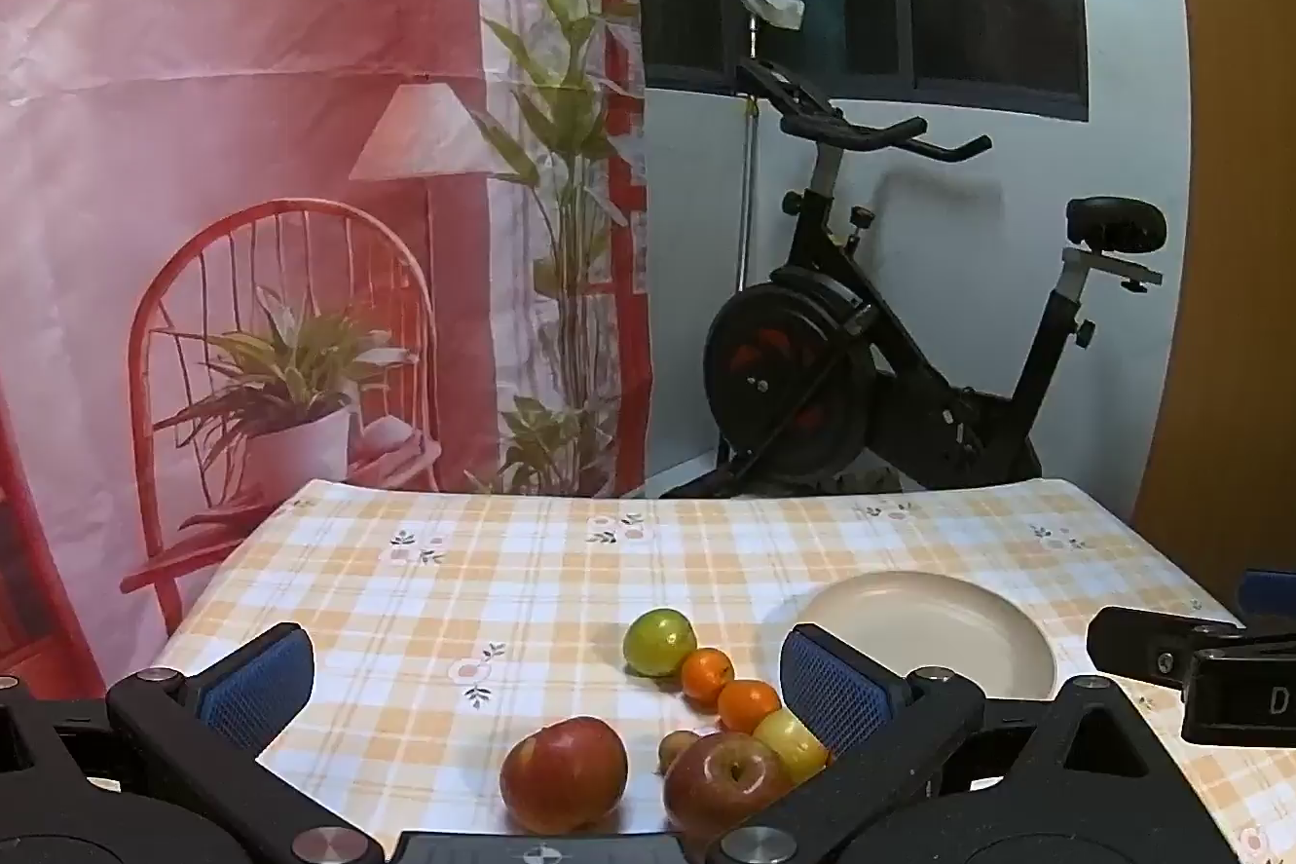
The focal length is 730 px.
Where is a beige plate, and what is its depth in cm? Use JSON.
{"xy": [907, 619], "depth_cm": 49.3}
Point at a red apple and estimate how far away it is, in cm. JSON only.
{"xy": [567, 772], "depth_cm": 33.7}
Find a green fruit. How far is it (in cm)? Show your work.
Position in the image: (658, 641)
Opposite edges: (634, 670), (682, 613)
Size in pixels = √((682 − 634)² + (670 − 613)²) = 75 px
True size ≈ 4.9 cm
Depth = focal length × true size / size in pixels = 730 × 4.9 / 75 = 47.7 cm
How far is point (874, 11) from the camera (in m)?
1.483
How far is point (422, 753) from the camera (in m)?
0.414
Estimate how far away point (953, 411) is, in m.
1.130
